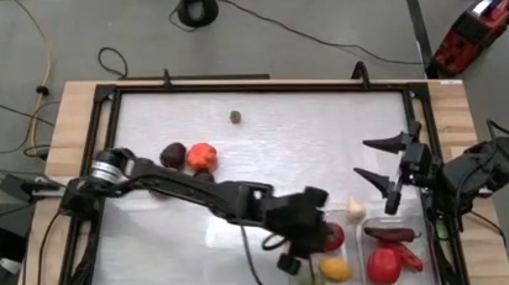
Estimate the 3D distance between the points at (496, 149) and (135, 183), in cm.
62.5
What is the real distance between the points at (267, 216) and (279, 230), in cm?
6.9
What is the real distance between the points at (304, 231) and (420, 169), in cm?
24.5
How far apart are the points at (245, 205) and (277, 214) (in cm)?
6.0
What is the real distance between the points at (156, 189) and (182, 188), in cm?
4.4
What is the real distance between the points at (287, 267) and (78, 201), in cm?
48.5
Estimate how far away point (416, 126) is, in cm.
74.1
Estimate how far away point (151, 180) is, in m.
0.680
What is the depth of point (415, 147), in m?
0.675
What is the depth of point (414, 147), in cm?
67.7
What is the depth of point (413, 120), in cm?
74.7
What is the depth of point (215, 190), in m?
0.717
